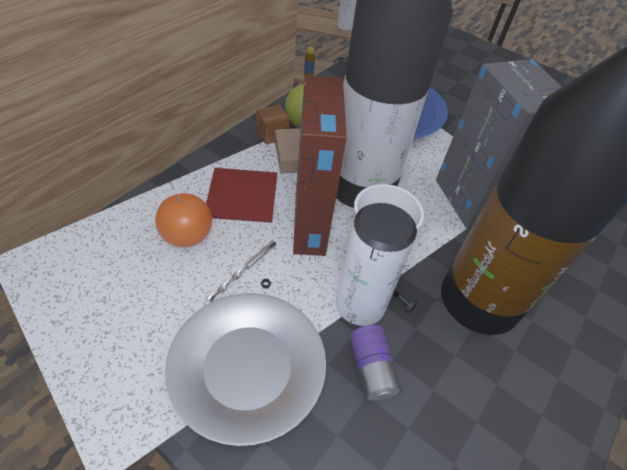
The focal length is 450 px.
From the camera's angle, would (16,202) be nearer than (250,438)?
No

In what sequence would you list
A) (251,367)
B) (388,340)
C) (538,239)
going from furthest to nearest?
1. (388,340)
2. (251,367)
3. (538,239)

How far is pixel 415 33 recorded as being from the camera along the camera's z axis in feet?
1.28

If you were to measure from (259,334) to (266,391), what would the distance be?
5.6cm

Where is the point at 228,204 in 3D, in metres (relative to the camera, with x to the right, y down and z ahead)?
(-0.102, -0.036, 0.543)

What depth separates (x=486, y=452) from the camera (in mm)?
396

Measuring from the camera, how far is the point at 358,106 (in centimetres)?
46.0

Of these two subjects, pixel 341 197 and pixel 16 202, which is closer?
pixel 341 197

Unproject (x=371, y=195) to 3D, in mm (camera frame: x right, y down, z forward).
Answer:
(60, -41, 473)

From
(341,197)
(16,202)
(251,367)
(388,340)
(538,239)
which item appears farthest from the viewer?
(16,202)

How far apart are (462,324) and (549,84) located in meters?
0.26

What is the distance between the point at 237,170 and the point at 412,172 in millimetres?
234

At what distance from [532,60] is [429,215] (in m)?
0.20

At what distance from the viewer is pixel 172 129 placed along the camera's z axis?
3.318 ft

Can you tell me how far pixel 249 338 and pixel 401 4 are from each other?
1.078 ft

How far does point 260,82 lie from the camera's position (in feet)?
3.84

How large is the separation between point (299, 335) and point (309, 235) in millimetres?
108

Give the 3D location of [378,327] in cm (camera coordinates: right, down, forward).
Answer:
(6.1, 8.8, 42.9)

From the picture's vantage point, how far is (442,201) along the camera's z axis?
1.920 feet

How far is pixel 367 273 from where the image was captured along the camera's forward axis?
0.39 meters

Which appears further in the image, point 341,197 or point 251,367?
point 341,197

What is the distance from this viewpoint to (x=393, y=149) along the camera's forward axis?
19.35 inches

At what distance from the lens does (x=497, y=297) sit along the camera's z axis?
420 millimetres
